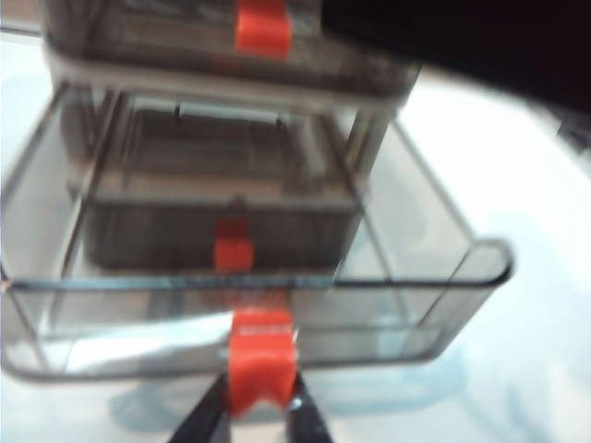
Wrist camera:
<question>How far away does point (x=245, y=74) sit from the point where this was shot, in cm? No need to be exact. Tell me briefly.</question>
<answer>The z-distance from the camera to point (x=245, y=74) is 13 cm.</answer>
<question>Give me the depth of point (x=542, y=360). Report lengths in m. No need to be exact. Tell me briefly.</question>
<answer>The distance between the lens and point (x=542, y=360) is 0.21 m.</answer>
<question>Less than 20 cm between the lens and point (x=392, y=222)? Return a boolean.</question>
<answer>false</answer>
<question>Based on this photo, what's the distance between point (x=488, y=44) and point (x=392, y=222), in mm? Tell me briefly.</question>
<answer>Measured point to point, point (x=488, y=44) and point (x=392, y=222) are 181 mm apart.</answer>
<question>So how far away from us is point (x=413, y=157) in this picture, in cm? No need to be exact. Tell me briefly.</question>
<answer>Point (x=413, y=157) lies at roughly 36 cm from the camera.</answer>
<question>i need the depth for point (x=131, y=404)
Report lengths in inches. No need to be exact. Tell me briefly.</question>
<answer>Relative to the camera, point (x=131, y=404) sits at a depth of 6 in.</answer>
